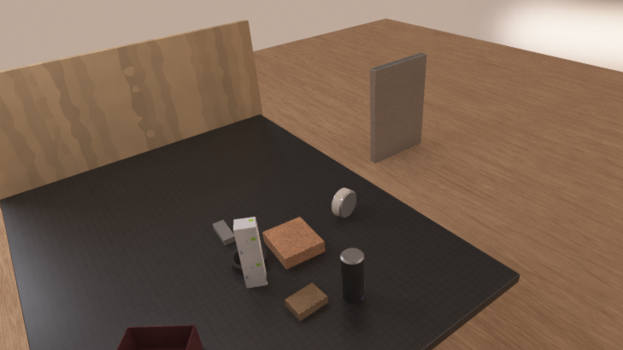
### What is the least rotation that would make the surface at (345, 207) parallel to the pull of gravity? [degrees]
1 degree.

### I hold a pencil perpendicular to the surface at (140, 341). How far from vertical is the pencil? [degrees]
90 degrees.

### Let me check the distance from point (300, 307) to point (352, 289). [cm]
12.5 cm.

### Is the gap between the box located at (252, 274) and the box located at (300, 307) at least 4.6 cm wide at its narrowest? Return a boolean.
True

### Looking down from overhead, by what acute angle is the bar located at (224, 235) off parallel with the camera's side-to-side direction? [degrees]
60 degrees.

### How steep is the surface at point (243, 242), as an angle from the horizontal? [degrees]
90 degrees.

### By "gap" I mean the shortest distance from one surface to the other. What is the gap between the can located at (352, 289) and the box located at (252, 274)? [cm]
19.2 cm.

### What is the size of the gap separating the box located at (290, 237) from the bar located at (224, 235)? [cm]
8.2 cm.

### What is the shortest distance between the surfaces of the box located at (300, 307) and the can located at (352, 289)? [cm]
3.6 cm.

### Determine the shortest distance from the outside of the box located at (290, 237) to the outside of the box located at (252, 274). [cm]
4.9 cm.

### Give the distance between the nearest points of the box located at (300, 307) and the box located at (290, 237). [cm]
9.7 cm.

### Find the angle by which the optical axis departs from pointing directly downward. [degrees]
58 degrees.

